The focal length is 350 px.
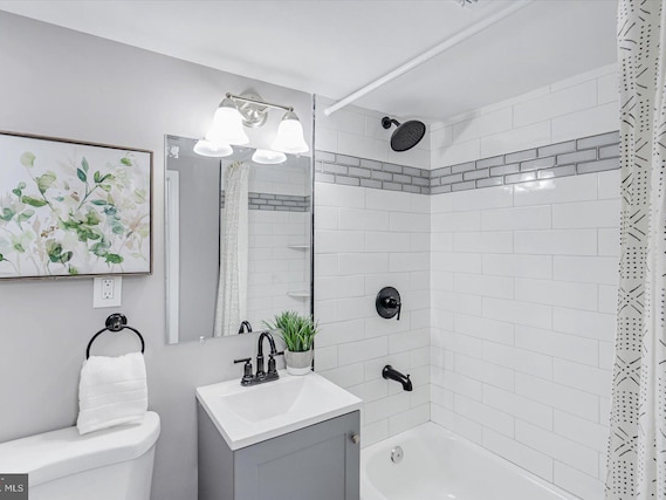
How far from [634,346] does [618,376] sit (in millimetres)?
71

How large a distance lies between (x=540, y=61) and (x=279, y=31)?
111cm

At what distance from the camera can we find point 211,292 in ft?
5.06

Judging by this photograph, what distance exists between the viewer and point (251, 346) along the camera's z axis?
166cm

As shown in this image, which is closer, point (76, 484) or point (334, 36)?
point (76, 484)

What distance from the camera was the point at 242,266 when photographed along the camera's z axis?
1632 mm

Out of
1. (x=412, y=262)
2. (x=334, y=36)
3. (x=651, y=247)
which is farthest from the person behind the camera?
(x=412, y=262)

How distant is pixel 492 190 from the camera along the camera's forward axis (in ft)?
6.53

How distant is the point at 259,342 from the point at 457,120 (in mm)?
1733

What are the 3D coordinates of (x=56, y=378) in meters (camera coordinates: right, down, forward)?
(-0.99, 0.46, 1.23)

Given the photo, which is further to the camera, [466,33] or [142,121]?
[142,121]

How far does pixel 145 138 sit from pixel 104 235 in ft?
1.38

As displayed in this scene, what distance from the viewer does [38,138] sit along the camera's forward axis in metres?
1.19

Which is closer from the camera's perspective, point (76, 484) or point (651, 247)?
point (651, 247)

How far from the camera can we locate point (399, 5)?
1172 mm

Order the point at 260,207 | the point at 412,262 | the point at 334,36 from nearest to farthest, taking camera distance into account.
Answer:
1. the point at 334,36
2. the point at 260,207
3. the point at 412,262

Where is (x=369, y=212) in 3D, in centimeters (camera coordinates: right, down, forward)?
(20, -21, 202)

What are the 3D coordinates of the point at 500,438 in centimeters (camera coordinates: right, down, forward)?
(91, 103, 195)

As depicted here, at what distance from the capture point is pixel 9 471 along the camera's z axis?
101cm

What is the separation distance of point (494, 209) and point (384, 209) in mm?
601

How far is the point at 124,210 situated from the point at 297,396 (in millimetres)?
1097

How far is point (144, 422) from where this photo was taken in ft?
4.18

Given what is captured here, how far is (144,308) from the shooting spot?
1.39 meters
